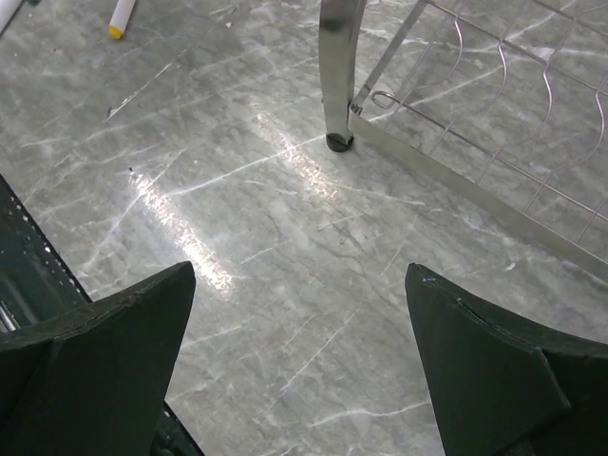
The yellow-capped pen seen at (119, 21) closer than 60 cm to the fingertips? yep
